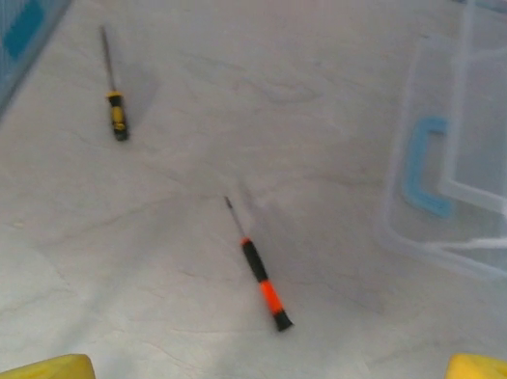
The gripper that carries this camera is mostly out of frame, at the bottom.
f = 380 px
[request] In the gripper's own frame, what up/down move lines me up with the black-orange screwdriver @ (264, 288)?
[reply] down: 13 centimetres
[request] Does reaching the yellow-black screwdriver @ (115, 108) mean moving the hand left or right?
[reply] left
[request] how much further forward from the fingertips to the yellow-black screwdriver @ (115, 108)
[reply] 35 centimetres
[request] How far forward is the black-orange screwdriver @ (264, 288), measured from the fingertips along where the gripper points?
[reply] 23 centimetres
